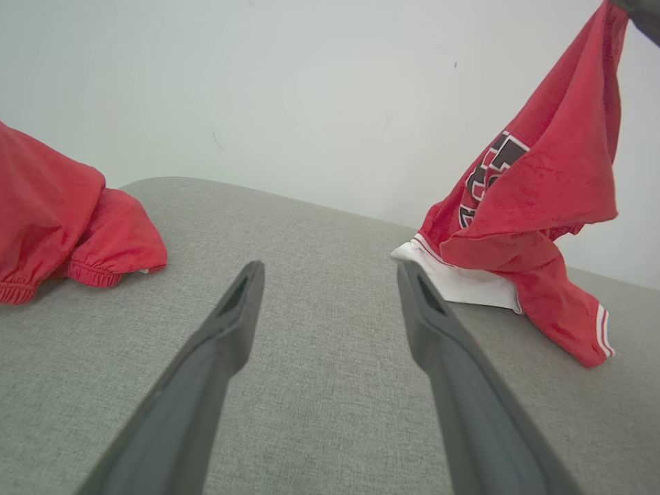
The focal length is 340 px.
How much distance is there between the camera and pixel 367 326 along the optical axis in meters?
0.27

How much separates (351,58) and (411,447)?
54.6 cm

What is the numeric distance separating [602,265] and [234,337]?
82.4 cm

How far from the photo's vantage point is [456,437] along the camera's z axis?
64mm

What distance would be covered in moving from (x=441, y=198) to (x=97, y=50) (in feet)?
2.20

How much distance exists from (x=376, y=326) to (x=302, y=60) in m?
0.47

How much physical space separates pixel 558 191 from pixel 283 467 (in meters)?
0.23

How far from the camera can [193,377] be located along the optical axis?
0.07 m

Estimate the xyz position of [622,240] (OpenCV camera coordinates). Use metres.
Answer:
(0.570, -0.014, 0.644)

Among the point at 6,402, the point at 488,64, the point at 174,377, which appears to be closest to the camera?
the point at 174,377

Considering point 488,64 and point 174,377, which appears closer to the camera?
point 174,377

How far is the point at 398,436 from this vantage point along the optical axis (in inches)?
8.16

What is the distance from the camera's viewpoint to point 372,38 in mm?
524

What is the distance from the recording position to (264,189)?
2.121ft

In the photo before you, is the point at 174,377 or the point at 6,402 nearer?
the point at 174,377

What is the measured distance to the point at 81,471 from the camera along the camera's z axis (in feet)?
0.54

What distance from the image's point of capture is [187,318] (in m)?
0.25

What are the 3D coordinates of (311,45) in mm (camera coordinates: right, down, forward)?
(-30, -332, 533)

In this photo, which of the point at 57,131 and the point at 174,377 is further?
the point at 57,131

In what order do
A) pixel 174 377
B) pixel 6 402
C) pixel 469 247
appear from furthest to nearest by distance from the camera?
pixel 469 247
pixel 6 402
pixel 174 377

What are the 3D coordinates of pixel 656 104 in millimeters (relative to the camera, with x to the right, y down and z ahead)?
(546, -238, 534)

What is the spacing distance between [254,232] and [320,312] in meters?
0.13

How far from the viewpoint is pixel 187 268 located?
29.0 centimetres
